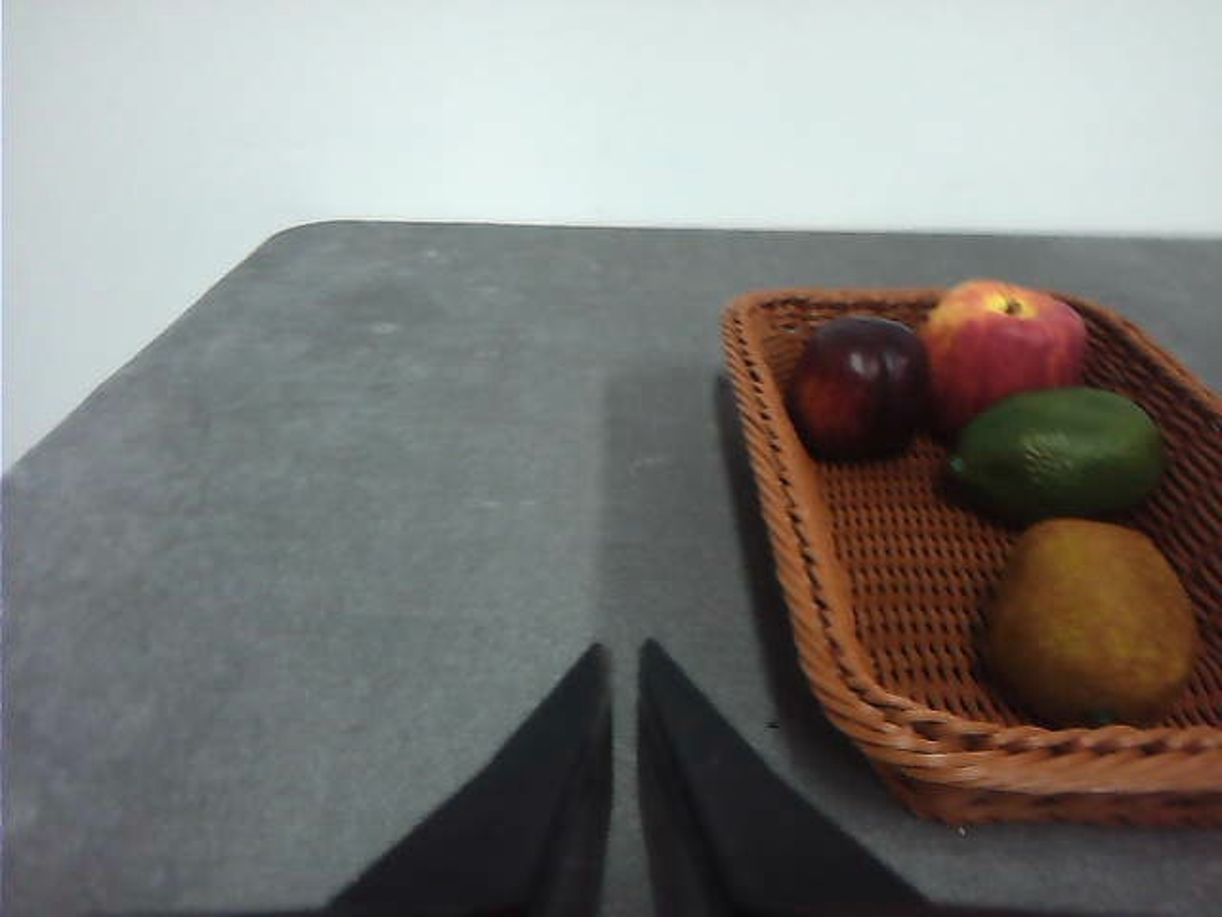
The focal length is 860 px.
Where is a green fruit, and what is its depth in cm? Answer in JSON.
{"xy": [1056, 453], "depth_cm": 33.8}
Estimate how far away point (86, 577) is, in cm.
34.9
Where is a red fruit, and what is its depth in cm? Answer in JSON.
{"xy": [1005, 344], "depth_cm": 37.6}
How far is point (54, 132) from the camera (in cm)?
67.0
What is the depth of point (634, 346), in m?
0.538
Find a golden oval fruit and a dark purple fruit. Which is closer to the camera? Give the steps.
Golden oval fruit: pixel (1091, 621), depth ≈ 25.8 cm
Dark purple fruit: pixel (860, 384), depth ≈ 37.7 cm
Comparison: 25.8 < 37.7
Answer: golden oval fruit
